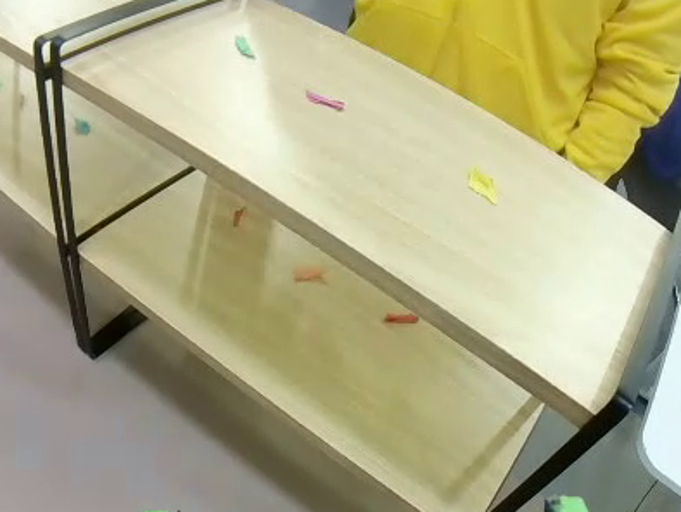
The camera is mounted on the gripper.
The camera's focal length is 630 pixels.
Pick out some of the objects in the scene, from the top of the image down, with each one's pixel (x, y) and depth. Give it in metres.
1. yellow paper scrap: [484, 185], 0.375 m
2. red paper scrap: [303, 274], 0.545 m

